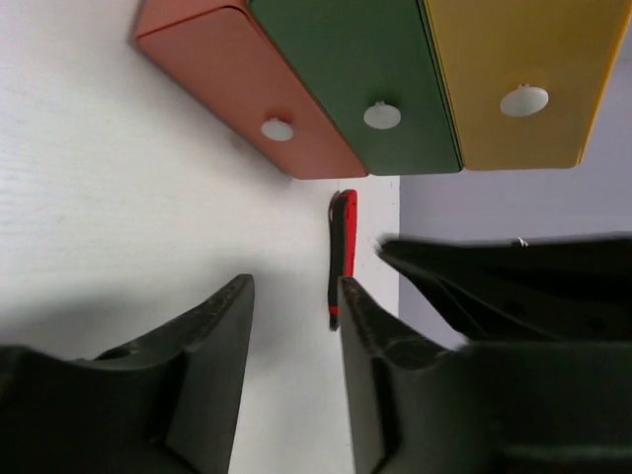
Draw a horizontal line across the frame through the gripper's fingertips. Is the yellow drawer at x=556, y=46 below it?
no
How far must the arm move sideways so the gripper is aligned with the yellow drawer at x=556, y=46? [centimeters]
right 11.2
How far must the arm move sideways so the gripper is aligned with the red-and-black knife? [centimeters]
right 4.2
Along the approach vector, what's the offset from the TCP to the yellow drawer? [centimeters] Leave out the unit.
8.9
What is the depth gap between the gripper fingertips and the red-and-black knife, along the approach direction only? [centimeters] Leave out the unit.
21.7
